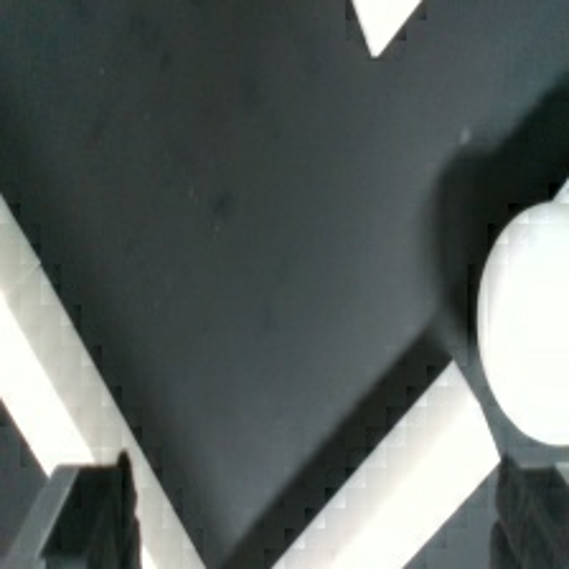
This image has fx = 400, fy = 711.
Q1. What's the camera depth reading for the spot at pixel 483,232? (Unit: millimetres) Number only.
A1. 203

Q2. What's the z-distance of the spot at pixel 422,529 from the camera? (Unit: millimetres) Number only.
A2. 195

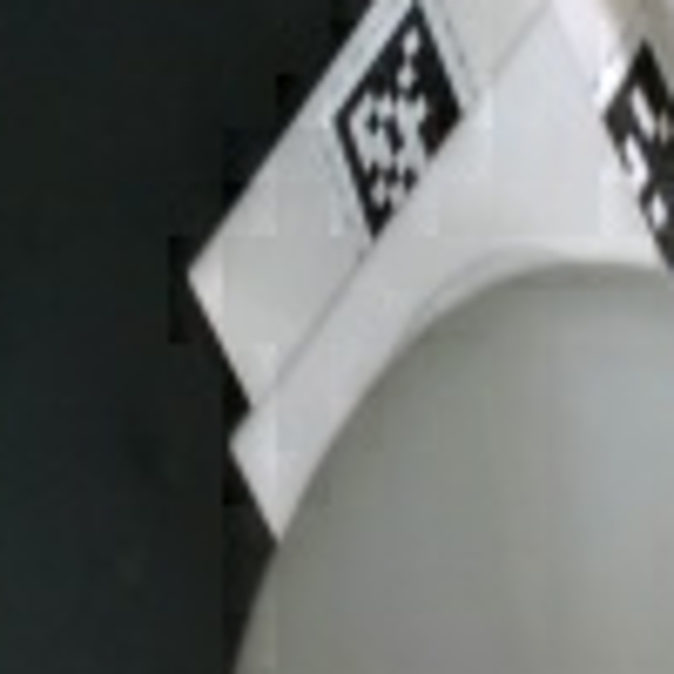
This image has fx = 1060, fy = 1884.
Q3. What's the camera depth reading for the spot at pixel 299,192? (Unit: millimetres) Number only.
A3. 196

Q4. What's the z-distance of the spot at pixel 131,326 from the camera? (Unit: millimetres) Number only.
A4. 215

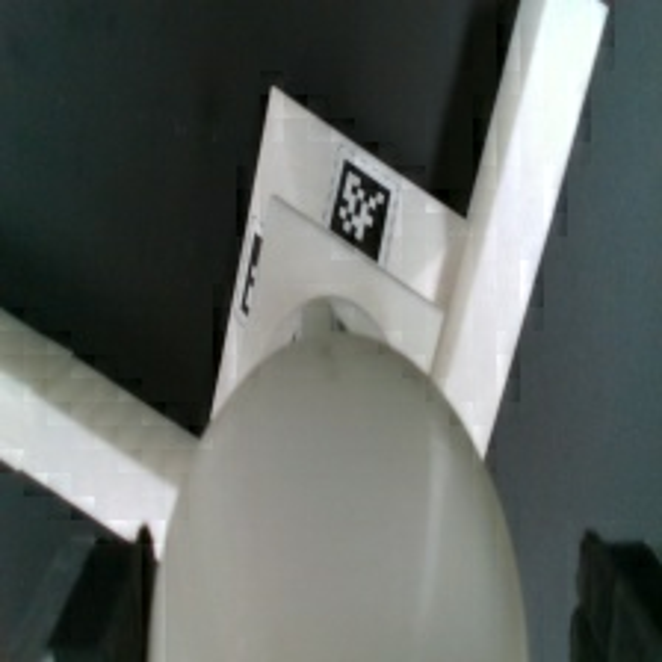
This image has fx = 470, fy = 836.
Q5. What's the camera depth reading for the spot at pixel 273,453? (Unit: millimetres) Number only.
A5. 74

Q6. What's the z-distance of the spot at pixel 190,524 from the camera? (Unit: millimetres) Number only.
A6. 77

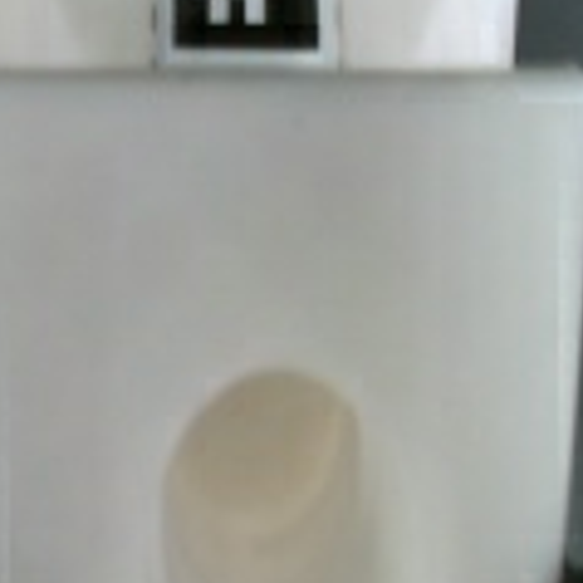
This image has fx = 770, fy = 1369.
Q7. What's the camera depth reading for the spot at pixel 325,105? (Unit: millimetres) Number only.
A7. 65

Q8. What's the z-distance of the spot at pixel 90,95 from the camera? (Unit: millimetres) Number only.
A8. 59

